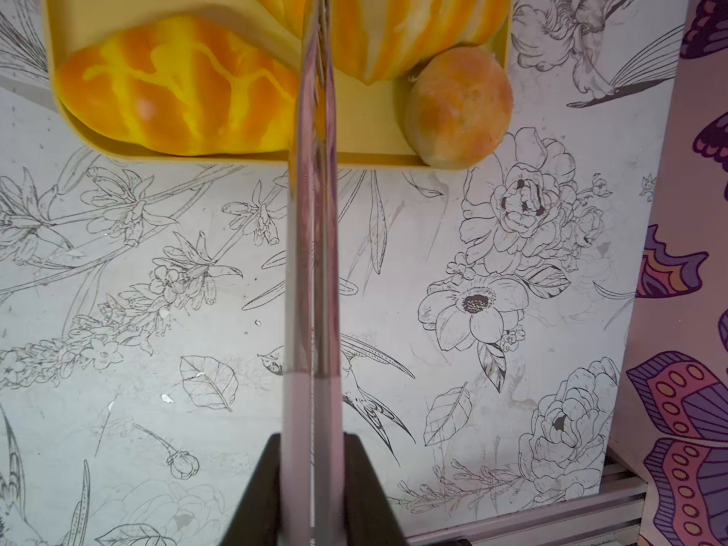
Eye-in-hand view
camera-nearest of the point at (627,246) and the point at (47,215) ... the point at (47,215)
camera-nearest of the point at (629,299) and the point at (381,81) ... the point at (381,81)
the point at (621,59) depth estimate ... 0.28 meters
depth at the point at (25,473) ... 0.18 meters
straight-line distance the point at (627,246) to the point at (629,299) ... 0.05 meters
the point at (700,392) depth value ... 0.36 meters
